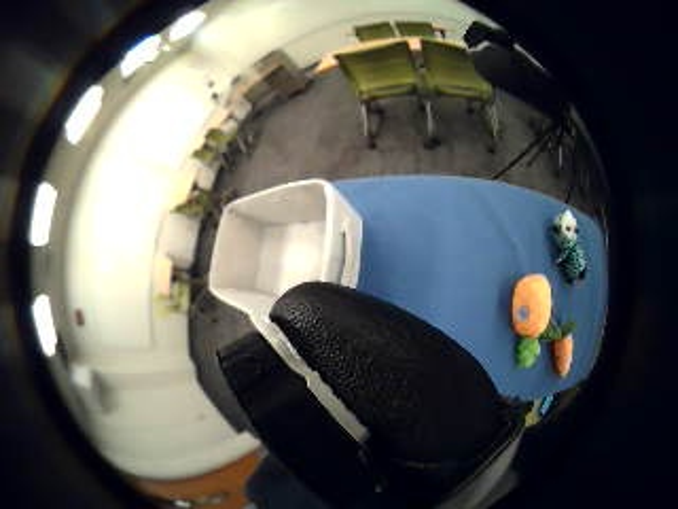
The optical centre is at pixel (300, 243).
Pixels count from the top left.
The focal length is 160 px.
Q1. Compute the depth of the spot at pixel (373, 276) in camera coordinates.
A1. Maybe 0.321 m.

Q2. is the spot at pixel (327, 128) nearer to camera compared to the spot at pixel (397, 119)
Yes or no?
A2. no

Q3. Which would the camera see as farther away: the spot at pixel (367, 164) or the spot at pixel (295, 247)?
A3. I think the spot at pixel (367, 164).

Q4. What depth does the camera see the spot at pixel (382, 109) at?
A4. 1.127 m.

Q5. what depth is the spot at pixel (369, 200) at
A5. The spot at pixel (369, 200) sits about 0.359 m away.

